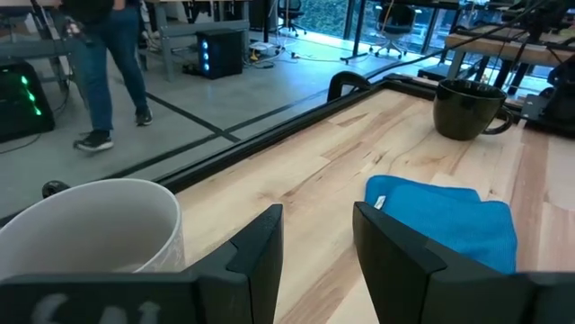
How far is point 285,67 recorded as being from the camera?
415.6 centimetres

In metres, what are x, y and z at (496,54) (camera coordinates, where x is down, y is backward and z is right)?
(-0.637, -1.662, 1.189)

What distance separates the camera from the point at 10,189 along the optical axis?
1.632 m

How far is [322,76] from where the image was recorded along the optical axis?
3.983 meters

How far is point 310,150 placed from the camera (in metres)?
0.470

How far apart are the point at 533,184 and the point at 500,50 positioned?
1.618m

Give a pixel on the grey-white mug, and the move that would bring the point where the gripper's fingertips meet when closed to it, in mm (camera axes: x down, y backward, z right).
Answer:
[90,235], offset (35, -112, -164)

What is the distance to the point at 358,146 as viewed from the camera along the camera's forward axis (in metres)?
0.493

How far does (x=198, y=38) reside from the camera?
337.6 centimetres

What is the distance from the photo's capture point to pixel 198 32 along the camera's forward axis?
333.1 cm

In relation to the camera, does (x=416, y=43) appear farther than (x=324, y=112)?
Yes

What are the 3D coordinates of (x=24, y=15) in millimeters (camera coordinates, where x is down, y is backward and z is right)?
(-1197, -2321, -2136)

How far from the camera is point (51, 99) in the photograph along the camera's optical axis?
8.598 ft

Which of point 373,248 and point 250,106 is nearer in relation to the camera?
point 373,248

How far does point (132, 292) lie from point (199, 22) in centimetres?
392.2

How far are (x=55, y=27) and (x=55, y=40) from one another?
99 millimetres

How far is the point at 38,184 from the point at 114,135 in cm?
65.0

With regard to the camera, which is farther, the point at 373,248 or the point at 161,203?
the point at 161,203
